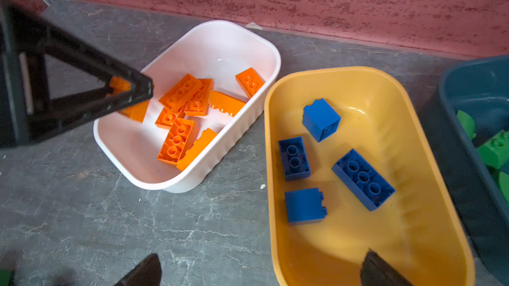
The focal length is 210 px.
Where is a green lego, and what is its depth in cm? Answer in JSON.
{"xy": [470, 122], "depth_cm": 25.1}
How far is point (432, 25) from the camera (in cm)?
33.2
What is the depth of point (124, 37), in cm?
43.7
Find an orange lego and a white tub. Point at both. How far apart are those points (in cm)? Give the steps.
Orange lego: at (180, 137), depth ≈ 28.9 cm
White tub: at (219, 48), depth ≈ 35.2 cm
Gap across the image ≈ 15.2 cm
Depth gap = 35.2 - 28.9 = 6.3 cm
Total distance = √(gap across the image² + depth gap²) = √(15.2² + 6.3²) = 16.5 cm
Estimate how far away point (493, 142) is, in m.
0.233
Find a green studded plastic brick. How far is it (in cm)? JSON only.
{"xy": [496, 151], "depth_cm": 23.1}
